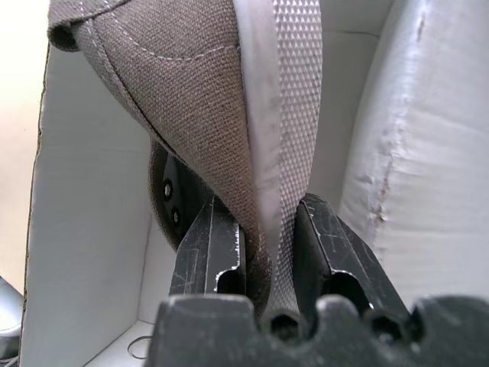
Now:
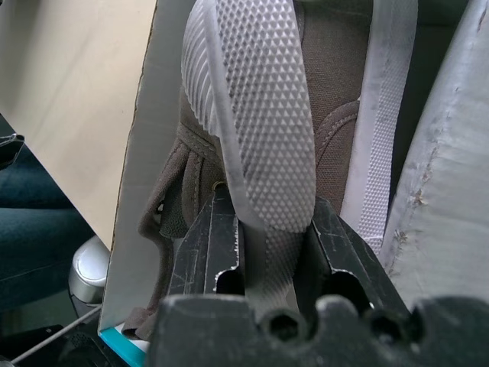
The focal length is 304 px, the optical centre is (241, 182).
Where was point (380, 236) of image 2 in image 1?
hidden
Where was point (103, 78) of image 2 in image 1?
out of view
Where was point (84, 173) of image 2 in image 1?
out of view
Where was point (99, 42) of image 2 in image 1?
out of view
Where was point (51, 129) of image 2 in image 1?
out of view
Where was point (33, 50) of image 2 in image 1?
out of view
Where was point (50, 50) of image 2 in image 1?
out of view
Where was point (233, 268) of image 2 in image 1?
on the gripper
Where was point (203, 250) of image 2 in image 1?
on the gripper
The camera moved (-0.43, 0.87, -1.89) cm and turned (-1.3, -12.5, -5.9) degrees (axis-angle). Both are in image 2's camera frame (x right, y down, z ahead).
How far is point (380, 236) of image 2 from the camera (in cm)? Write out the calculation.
Match in image 1: hidden, so can't triangulate
Depth ≈ 9.9 cm
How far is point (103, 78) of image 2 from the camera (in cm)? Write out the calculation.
Match in image 1: out of view, so can't triangulate
Depth ≈ 27.8 cm
